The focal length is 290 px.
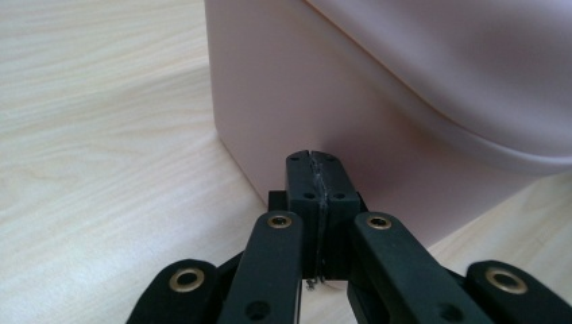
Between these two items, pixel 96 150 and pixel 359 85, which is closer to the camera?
pixel 359 85

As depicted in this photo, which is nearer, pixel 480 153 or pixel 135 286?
pixel 480 153

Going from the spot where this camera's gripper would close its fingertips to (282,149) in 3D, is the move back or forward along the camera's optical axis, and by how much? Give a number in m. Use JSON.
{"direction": "forward", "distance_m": 0.023}

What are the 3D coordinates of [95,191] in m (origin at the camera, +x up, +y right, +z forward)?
(-0.017, -0.113, 0.173)

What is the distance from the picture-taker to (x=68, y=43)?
0.250 metres

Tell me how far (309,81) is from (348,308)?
4.75 inches

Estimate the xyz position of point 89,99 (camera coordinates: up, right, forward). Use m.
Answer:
(0.047, -0.145, 0.215)

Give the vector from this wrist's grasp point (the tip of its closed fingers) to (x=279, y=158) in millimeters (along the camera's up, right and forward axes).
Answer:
(9, -13, 31)

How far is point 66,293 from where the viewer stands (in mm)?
140

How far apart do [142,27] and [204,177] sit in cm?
18.7

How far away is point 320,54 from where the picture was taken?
83 millimetres

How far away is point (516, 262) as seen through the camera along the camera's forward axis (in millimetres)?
184

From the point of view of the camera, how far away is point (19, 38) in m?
0.245

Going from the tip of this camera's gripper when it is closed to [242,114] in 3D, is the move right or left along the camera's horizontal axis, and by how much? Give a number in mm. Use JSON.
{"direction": "left", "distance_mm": 34}

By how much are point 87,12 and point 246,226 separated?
0.271 meters

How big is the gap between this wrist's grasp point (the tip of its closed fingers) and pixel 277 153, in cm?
3.6

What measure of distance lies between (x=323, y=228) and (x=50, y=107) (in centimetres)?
22.4

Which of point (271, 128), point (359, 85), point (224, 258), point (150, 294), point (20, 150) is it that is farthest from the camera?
point (20, 150)

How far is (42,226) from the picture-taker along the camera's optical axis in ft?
0.515

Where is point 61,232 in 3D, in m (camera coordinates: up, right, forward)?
(-0.038, -0.121, 0.156)

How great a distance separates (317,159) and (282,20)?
0.045 m

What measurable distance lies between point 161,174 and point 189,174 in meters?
0.017

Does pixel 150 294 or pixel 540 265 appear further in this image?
pixel 540 265

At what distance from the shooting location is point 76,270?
14.6cm

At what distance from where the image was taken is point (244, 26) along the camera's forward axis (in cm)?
11.4

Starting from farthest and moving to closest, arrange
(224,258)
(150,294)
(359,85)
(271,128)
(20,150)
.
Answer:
(20,150), (224,258), (271,128), (359,85), (150,294)

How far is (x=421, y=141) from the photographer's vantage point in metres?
0.070
